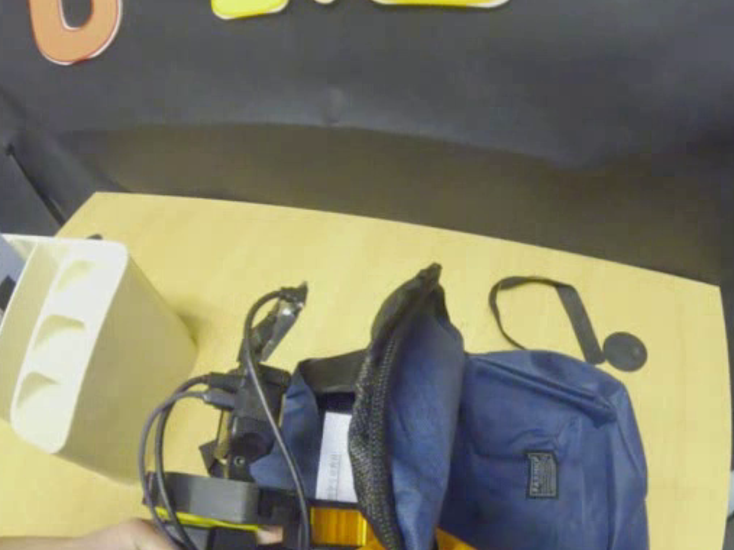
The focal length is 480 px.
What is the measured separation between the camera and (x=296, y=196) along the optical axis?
72.8 centimetres

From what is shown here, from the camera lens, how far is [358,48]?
46.2 cm

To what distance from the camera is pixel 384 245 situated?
26.17 inches

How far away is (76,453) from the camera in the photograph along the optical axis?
1.206 ft

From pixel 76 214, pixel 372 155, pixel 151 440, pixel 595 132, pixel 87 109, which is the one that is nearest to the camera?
pixel 595 132

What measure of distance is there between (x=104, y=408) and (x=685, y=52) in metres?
0.658

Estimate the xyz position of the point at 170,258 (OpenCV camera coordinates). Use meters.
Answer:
(-0.317, -0.043, 0.731)

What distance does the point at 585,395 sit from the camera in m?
0.411

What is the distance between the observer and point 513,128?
0.464m

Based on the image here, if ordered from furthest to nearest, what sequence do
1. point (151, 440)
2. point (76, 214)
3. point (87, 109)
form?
point (76, 214)
point (87, 109)
point (151, 440)

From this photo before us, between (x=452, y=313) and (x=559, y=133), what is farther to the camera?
(x=452, y=313)

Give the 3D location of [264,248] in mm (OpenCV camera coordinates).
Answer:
(-152, -50, 703)

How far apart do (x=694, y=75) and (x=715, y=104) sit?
3.7 centimetres

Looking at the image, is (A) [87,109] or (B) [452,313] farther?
(A) [87,109]

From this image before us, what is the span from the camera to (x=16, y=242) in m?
0.515

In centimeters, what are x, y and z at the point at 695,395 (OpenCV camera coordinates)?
(37.6, 13.8, 43.6)

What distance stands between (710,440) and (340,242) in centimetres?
56.0

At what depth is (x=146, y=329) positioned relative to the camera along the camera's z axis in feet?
1.564

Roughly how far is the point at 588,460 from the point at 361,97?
1.616ft

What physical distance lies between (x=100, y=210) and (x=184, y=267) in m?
0.372

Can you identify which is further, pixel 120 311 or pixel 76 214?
pixel 76 214

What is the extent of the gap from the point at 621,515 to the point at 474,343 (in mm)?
272

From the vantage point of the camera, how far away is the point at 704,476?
1.207ft
